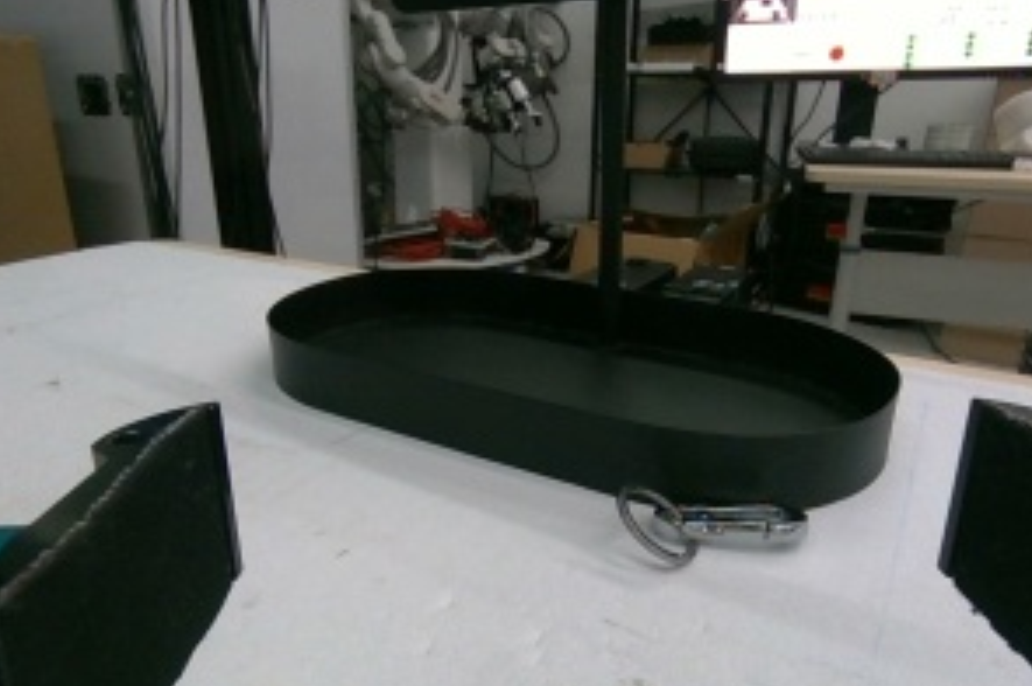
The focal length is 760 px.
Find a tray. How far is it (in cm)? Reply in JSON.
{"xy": [680, 397], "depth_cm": 34.9}
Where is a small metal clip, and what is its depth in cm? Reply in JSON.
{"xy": [694, 523], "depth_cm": 23.8}
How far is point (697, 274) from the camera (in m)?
1.979
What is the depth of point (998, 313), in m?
1.697
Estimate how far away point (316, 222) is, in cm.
263.1
